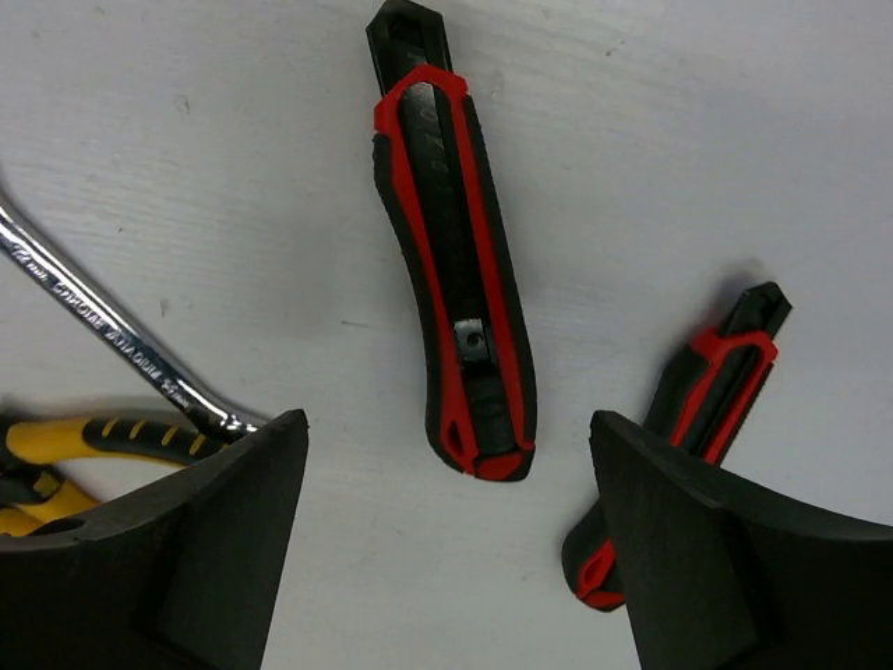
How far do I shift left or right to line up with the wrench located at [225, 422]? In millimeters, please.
I'd say 80 mm left.
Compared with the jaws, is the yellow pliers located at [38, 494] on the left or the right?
Looks like left.
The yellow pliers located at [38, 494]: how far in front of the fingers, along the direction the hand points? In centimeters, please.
Approx. 0.8 cm.
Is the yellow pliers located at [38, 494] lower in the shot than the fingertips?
Yes.
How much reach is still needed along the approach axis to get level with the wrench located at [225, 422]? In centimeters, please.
About 2.8 cm.
